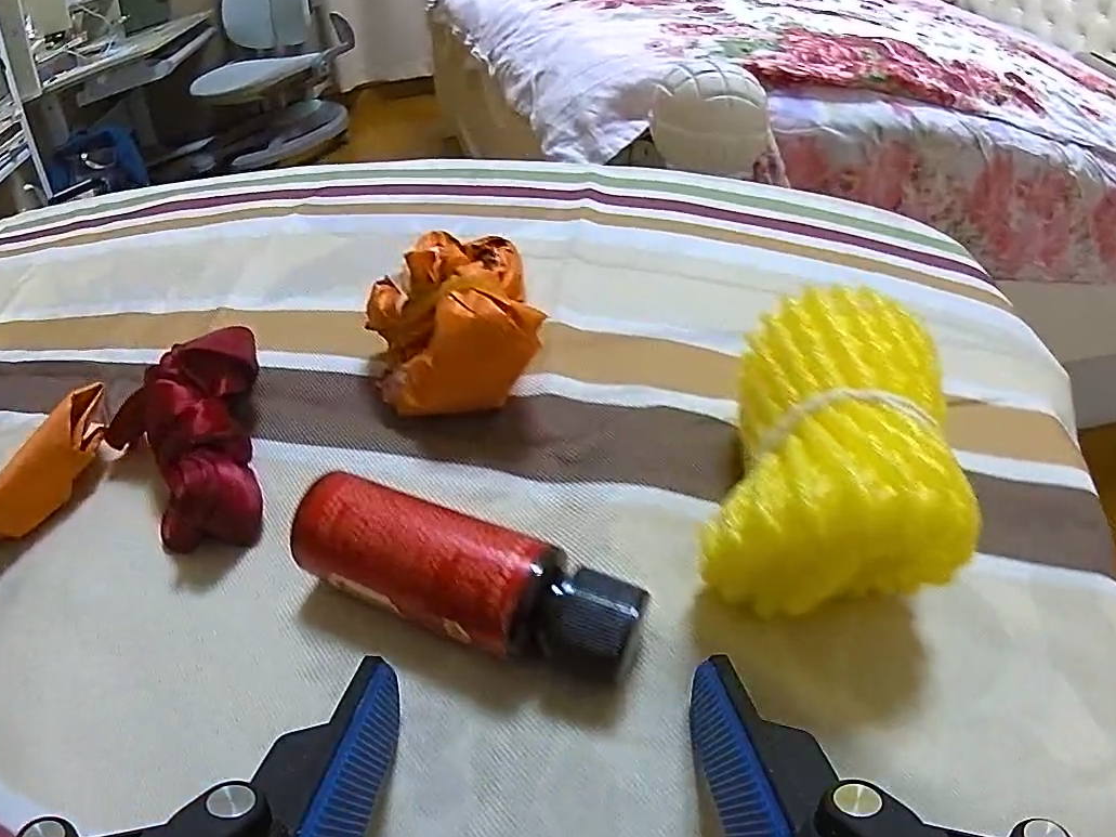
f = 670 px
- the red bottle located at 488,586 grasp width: 1 in
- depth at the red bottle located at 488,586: 5 in
